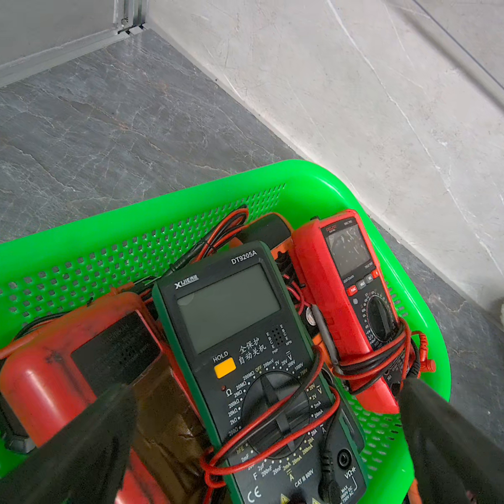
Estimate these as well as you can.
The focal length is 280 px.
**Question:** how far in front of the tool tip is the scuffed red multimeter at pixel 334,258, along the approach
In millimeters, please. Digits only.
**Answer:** 159

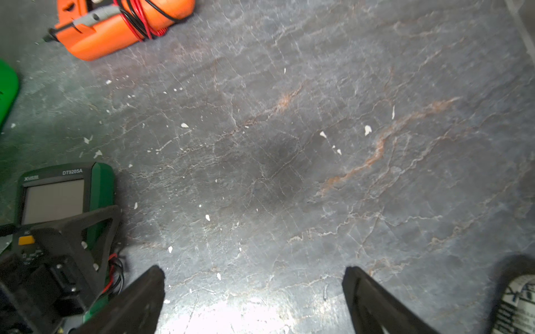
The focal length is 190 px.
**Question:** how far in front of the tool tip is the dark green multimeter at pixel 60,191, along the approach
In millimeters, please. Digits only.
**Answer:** 89

